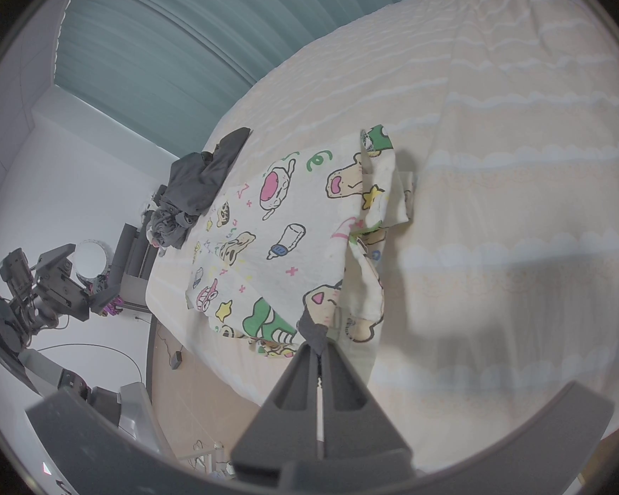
Question: How far off is the spot at pixel (382, 394) from whoever took this picture?
Answer: 9.9cm

Question: Estimate the distance from the camera to the spot at pixel (448, 340).
Answer: 8.7cm

Question: Which is the far one, the spot at pixel (258, 269) or the spot at pixel (400, 324)?
Answer: the spot at pixel (258, 269)

Question: What is the distance between the camera and the spot at pixel (408, 98)?
Answer: 16.5cm

Question: Need to know the nearer one: the spot at pixel (439, 313) or the spot at pixel (208, 113).
Answer: the spot at pixel (439, 313)

Question: Between the spot at pixel (439, 313) and the spot at pixel (408, 98), how far is it?
Answer: 23.5cm

